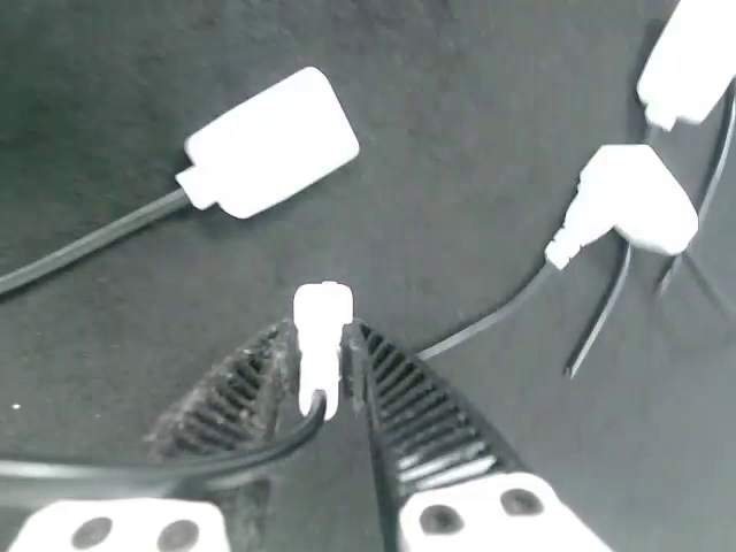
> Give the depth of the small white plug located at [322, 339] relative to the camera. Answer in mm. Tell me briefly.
About 130mm from the camera.
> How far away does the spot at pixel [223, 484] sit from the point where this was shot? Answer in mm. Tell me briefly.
Approximately 81mm.
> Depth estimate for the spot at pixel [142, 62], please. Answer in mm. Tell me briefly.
Roughly 164mm from the viewpoint.
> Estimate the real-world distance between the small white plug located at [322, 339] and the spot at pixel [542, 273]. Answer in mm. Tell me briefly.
Around 145mm.
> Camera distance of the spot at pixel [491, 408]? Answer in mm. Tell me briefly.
242mm.
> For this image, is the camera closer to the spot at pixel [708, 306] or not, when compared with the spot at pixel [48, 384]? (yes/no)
no
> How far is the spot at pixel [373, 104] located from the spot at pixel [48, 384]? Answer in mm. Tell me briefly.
Somewhere around 146mm.
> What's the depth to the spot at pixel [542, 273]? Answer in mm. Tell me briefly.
Looks like 240mm.
